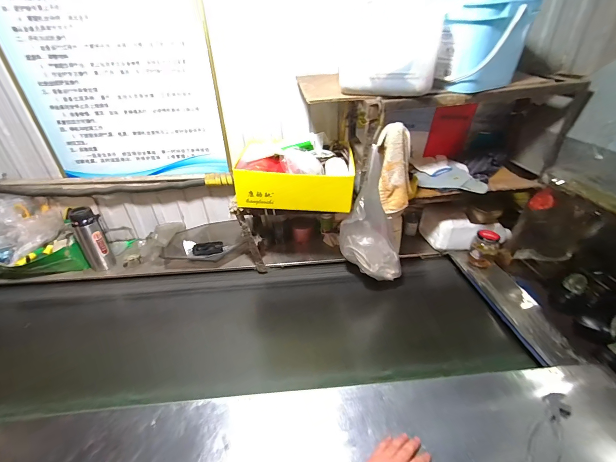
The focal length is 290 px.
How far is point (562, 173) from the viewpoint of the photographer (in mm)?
885

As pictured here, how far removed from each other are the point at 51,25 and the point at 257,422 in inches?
46.30

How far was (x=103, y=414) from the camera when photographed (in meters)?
0.62

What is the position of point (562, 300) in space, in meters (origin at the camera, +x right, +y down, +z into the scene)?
(0.869, 0.238, 1.002)

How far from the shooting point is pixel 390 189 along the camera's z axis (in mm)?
775

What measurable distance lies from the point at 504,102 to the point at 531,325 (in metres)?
0.74

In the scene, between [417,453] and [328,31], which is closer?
[417,453]

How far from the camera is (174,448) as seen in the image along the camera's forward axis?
56.7 centimetres

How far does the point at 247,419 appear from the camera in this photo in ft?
1.99

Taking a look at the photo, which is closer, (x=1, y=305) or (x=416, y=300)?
(x=416, y=300)

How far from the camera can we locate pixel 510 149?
1.08 metres

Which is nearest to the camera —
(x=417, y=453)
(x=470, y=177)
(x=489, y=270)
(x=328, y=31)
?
(x=417, y=453)

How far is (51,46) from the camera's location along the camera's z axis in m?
0.85

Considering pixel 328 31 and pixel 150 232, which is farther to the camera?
pixel 150 232

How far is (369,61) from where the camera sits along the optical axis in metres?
0.79

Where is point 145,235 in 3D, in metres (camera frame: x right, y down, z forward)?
(-0.672, 0.019, 1.213)

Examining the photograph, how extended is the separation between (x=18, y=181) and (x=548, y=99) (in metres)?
1.77

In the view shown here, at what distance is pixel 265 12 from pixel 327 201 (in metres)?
0.58

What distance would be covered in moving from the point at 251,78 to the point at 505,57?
730mm

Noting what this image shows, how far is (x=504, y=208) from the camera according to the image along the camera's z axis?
3.590 feet

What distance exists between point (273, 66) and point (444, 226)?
2.621 feet

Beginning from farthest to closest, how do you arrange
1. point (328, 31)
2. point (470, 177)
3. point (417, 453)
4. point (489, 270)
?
point (489, 270) → point (470, 177) → point (328, 31) → point (417, 453)

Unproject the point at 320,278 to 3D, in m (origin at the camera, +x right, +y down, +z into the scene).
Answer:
(0.042, 0.165, 1.027)
